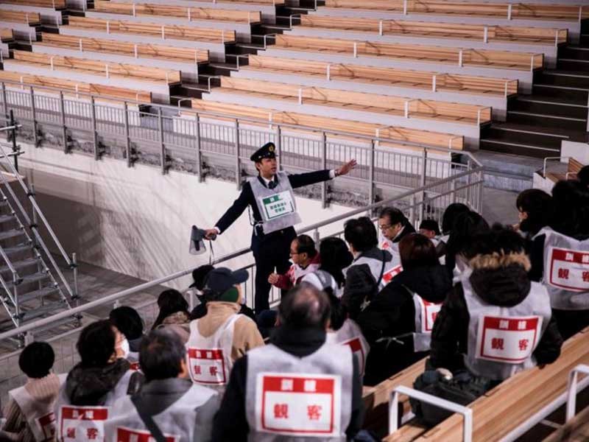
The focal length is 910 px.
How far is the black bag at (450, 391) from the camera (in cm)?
352.7
